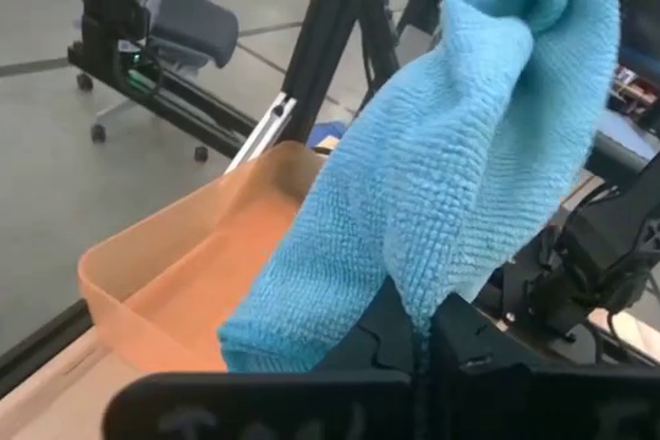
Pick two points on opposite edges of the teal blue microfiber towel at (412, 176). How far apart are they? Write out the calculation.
True span ~ 5.6 cm
Endpoints: (349, 129), (513, 253)
Apparent span = sqrt((513 - 349)**2 + (253 - 129)**2) = 206 px
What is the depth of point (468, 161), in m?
0.09
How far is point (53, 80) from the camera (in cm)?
170.8
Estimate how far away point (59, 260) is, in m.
1.15
